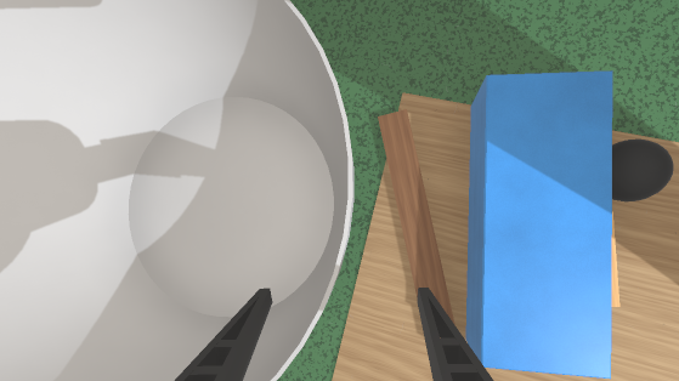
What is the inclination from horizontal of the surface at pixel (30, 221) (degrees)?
72 degrees
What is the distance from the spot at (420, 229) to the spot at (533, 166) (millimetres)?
84 millimetres
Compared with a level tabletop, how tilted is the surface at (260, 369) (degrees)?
75 degrees
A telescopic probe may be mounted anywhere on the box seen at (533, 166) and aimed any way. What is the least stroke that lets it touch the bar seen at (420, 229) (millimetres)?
7 millimetres
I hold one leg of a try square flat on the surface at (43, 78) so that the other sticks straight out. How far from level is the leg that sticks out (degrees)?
16 degrees
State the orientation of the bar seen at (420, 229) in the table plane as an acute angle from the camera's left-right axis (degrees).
79 degrees
